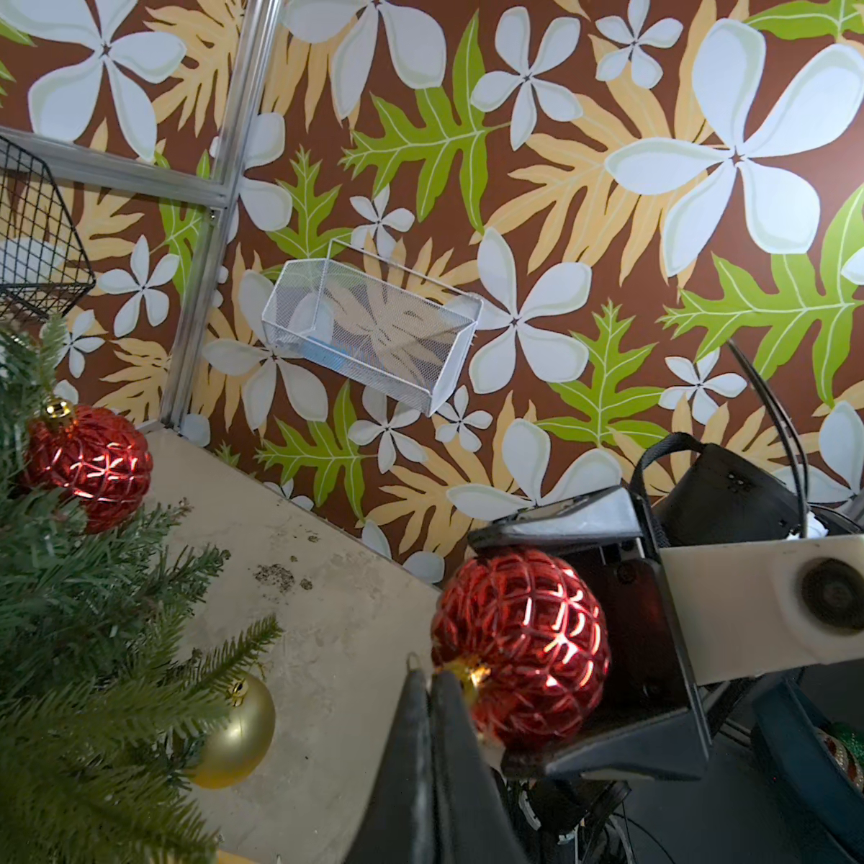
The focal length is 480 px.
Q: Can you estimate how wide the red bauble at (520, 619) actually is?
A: Approx. 4.2 centimeters
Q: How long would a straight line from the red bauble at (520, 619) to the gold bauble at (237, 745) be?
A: Approx. 23.0 centimeters
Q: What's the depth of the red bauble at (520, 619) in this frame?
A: Approx. 13.3 centimeters
